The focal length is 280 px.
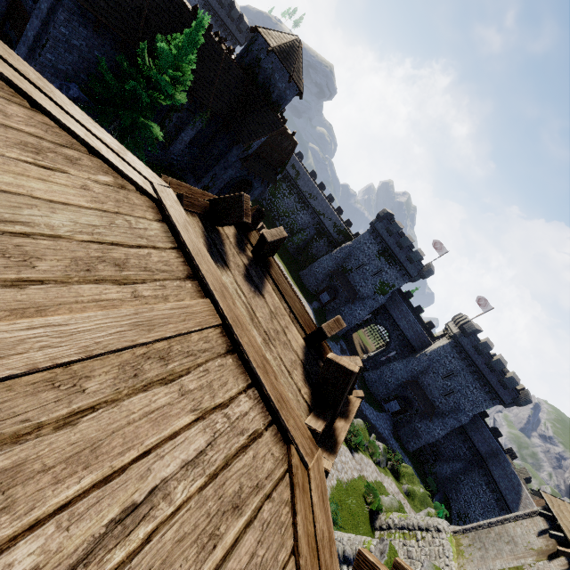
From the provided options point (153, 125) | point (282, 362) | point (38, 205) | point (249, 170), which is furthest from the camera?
point (249, 170)

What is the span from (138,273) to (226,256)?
44.9 inches

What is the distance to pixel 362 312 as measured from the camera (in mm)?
44469

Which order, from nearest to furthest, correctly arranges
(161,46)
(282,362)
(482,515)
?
(282,362), (161,46), (482,515)

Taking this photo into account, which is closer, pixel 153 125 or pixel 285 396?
pixel 285 396

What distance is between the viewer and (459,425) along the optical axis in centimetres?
3969

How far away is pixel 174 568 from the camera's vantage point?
1.16m

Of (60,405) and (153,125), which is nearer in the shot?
(60,405)

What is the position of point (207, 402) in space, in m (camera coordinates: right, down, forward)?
(-0.48, 0.73, 1.77)

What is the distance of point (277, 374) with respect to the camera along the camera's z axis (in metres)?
2.46

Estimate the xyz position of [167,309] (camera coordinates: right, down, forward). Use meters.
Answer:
(-0.79, 0.16, 1.92)

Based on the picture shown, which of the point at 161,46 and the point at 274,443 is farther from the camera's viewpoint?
the point at 161,46

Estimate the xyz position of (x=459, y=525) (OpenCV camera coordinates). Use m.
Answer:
(22.13, 30.50, 36.22)

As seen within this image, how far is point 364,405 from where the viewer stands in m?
38.1

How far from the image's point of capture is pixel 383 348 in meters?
48.8

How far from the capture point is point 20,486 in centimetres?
97

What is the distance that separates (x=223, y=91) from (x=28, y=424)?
25.6 meters

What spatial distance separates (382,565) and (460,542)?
21169 mm

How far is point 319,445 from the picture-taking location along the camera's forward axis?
234 centimetres

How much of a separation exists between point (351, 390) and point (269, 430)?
4.98 feet

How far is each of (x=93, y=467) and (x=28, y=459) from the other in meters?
0.23

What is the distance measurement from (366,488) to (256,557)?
24.1 metres

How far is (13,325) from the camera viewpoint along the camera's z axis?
1191 millimetres
